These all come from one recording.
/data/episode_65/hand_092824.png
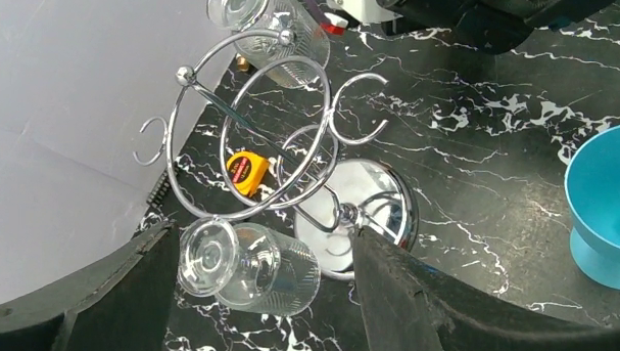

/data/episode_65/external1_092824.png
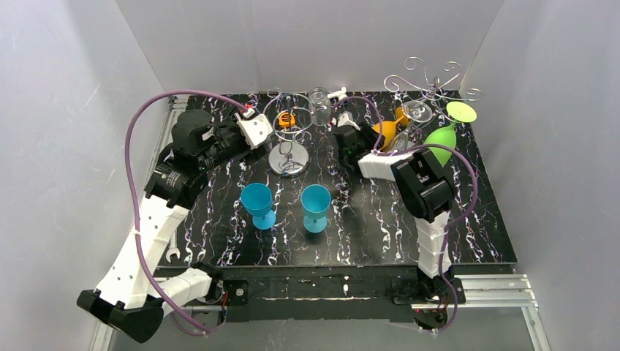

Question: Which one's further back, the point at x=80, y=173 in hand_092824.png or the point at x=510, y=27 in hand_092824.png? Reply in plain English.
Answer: For the point at x=80, y=173 in hand_092824.png versus the point at x=510, y=27 in hand_092824.png, the deeper object is the point at x=80, y=173 in hand_092824.png.

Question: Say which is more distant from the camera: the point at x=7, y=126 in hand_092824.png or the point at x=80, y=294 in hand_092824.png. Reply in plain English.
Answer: Given the point at x=7, y=126 in hand_092824.png and the point at x=80, y=294 in hand_092824.png, the farther one from the lens is the point at x=7, y=126 in hand_092824.png.

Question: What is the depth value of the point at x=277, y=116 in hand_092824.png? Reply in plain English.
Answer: The estimated depth of the point at x=277, y=116 in hand_092824.png from the camera is 633 mm.

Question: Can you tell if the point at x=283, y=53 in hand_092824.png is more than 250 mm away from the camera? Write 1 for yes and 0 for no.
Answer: 1

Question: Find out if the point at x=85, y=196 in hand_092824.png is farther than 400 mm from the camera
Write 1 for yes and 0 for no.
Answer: 1

